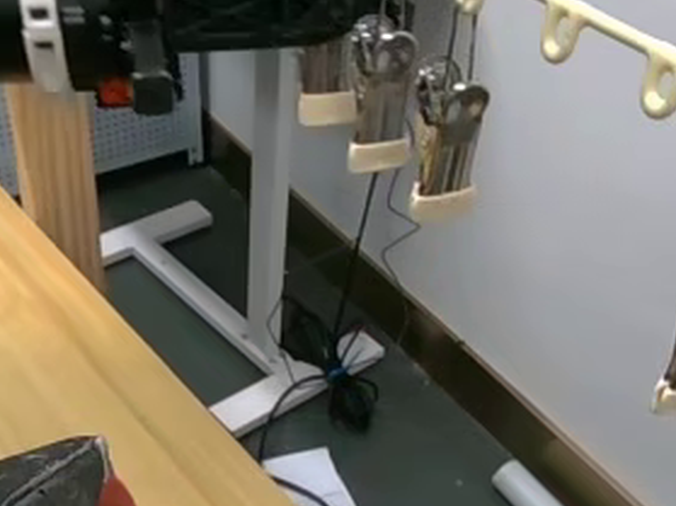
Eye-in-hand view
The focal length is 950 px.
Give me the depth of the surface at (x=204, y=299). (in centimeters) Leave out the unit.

154.6

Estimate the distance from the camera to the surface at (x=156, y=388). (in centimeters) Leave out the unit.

48.0

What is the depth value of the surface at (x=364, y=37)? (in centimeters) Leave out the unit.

31.6

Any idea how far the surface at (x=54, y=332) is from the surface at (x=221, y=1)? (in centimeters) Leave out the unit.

27.5

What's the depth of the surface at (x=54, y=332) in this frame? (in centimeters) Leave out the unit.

50.7

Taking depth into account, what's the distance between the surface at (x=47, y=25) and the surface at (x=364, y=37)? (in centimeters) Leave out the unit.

9.9

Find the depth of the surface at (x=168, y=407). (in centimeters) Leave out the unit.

46.9

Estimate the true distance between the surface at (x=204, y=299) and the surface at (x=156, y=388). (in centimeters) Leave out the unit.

107.4

